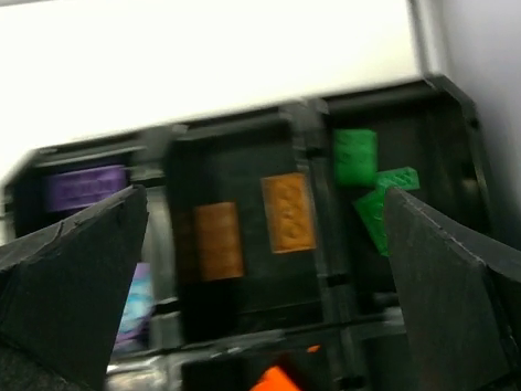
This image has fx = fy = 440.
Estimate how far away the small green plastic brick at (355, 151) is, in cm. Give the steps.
Actual span ≈ 4.7 cm
Opposite edges: (355, 129), (355, 185)
Apparent span = 185 - 129 = 56 px
Distance from the camera = focal length · actual span / apparent span = 440 · 4.7 / 56 = 36.9 cm
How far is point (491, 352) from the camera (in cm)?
7.2
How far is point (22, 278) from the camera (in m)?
0.078
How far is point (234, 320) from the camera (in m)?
0.358
